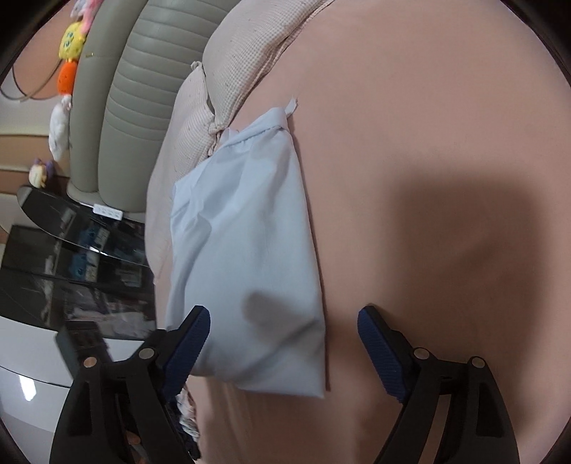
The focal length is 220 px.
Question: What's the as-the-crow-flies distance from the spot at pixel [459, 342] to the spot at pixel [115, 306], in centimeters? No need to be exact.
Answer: 169

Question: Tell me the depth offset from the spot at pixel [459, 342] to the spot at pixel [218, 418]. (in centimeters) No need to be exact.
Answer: 18

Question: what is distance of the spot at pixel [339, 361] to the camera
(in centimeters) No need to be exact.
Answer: 11

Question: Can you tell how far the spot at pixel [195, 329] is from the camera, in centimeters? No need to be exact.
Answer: 9

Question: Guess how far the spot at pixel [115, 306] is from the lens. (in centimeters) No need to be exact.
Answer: 115

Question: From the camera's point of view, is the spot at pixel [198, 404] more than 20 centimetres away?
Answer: Yes

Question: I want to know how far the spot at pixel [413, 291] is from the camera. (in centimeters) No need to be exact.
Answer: 9

